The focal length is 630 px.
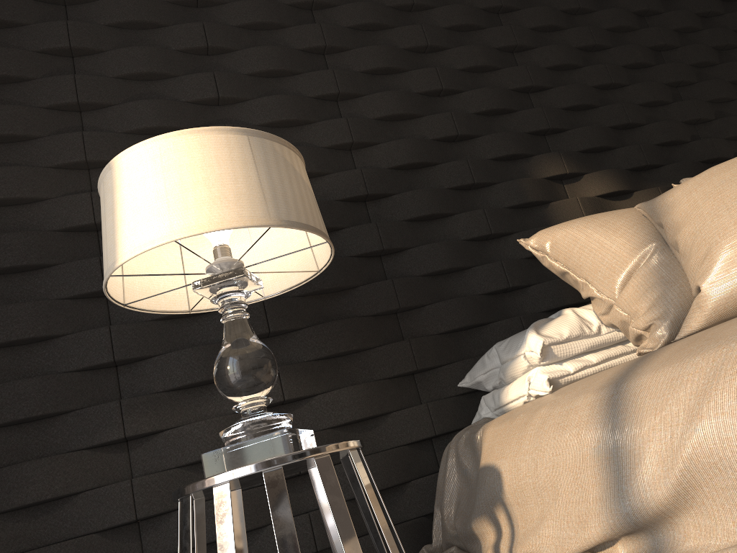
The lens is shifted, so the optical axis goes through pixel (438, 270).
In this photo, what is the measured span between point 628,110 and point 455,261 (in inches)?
44.1

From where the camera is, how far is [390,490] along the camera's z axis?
178 centimetres

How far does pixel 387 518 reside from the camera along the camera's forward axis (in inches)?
49.0

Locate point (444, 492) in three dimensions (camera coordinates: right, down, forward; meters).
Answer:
(0.02, 0.59, 1.67)

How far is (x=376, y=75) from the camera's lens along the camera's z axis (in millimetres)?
2313

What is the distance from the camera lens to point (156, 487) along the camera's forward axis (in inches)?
61.8

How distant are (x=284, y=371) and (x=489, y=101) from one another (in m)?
1.28

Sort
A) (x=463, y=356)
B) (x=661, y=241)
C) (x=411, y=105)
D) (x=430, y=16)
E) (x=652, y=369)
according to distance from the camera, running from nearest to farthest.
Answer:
1. (x=652, y=369)
2. (x=661, y=241)
3. (x=463, y=356)
4. (x=411, y=105)
5. (x=430, y=16)

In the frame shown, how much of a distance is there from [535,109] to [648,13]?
984 millimetres

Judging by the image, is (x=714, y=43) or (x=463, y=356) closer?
(x=463, y=356)

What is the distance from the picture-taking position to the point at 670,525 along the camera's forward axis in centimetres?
96

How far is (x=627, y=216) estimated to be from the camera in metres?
1.64

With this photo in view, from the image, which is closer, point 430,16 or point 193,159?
point 193,159

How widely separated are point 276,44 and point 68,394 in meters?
1.32

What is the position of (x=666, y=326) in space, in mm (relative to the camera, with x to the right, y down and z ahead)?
(492, 121, 1362)

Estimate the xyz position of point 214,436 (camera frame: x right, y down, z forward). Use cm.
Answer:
(-58, 43, 165)

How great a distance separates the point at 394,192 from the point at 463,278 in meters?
0.37

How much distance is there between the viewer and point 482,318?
205 centimetres

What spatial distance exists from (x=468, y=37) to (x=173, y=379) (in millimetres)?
1713

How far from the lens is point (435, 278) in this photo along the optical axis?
2.08m

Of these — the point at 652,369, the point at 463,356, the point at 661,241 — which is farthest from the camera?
the point at 463,356

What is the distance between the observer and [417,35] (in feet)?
7.90

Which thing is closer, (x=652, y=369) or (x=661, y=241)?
(x=652, y=369)
